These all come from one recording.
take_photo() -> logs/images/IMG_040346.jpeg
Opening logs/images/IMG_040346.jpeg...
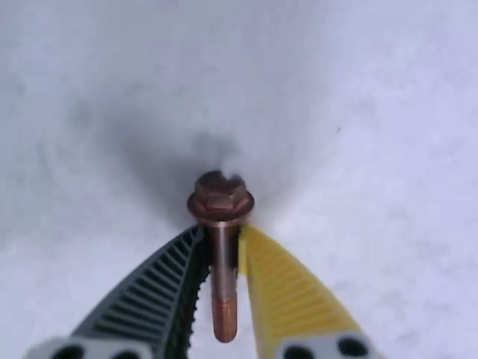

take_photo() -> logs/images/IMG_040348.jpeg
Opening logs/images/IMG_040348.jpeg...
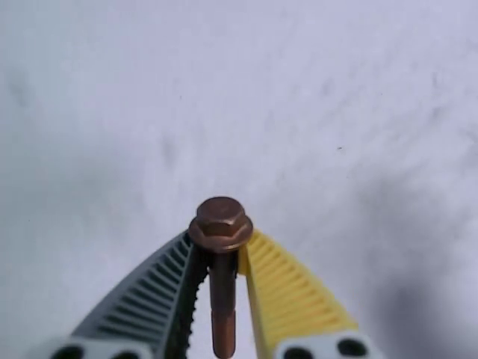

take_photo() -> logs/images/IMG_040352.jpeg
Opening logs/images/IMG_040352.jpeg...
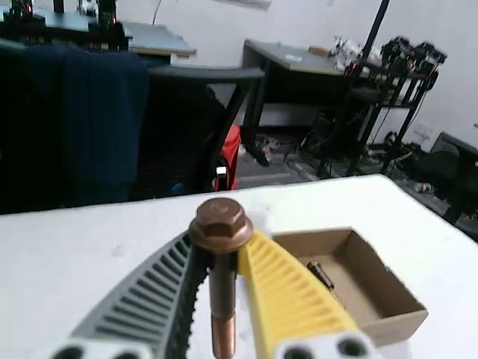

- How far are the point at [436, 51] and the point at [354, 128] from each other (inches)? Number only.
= 23.9
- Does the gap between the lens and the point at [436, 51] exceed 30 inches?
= Yes
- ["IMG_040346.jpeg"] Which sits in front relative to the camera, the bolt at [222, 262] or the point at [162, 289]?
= point at [162, 289]
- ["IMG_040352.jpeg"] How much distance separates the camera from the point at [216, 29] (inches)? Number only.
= 77.3
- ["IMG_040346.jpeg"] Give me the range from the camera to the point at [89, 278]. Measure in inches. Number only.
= 5.1
